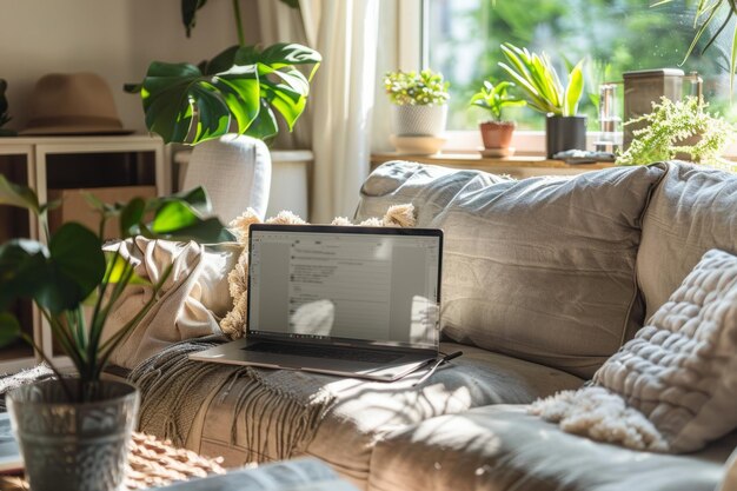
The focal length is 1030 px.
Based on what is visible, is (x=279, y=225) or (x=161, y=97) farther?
(x=161, y=97)

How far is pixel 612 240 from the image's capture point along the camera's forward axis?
6.82ft

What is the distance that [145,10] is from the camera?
4047mm

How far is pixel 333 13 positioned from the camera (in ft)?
11.8

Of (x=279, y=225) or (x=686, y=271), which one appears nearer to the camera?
(x=686, y=271)

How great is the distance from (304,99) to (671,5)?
1141mm

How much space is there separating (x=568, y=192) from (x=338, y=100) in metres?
1.58

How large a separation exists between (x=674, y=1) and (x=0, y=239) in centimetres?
247

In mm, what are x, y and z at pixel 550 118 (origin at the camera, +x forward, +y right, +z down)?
(3006, 533, -373)

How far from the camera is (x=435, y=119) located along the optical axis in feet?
11.2

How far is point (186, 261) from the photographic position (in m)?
2.39

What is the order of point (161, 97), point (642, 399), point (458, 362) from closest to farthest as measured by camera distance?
1. point (642, 399)
2. point (458, 362)
3. point (161, 97)

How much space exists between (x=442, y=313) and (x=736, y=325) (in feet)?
2.82

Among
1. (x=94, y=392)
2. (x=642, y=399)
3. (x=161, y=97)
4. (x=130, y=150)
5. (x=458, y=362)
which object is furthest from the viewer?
(x=130, y=150)

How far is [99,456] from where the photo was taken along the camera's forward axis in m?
1.18

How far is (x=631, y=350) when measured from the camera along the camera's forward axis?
5.76 ft

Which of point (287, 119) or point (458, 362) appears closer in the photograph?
point (458, 362)

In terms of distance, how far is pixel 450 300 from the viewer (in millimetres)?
2318

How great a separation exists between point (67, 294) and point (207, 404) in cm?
87

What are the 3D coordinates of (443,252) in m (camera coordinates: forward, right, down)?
(2.29, 0.17, 0.02)

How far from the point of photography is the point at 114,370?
2.47 metres

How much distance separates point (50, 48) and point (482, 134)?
5.60 ft

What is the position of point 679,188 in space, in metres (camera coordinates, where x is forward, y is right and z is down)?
(2.01, 0.61, -0.11)
